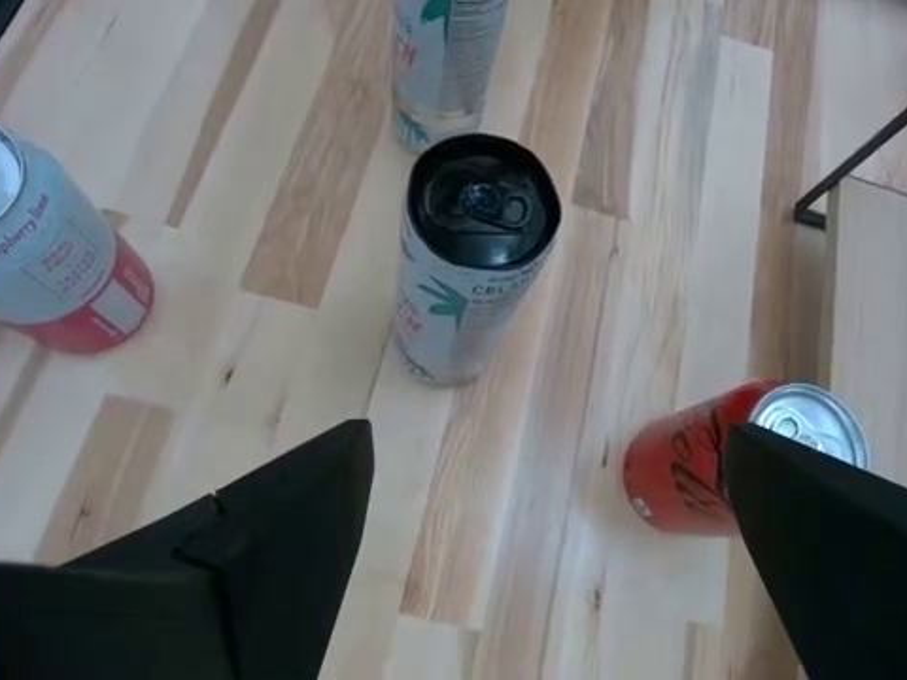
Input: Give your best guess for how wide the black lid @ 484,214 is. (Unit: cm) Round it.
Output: About 5 cm
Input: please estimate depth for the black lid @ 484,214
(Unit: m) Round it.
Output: About 0.21 m
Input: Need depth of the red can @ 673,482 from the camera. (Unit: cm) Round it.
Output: About 29 cm
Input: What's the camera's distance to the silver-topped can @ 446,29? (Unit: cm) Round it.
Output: About 29 cm
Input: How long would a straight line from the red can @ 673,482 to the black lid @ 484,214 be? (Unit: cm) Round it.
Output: About 16 cm
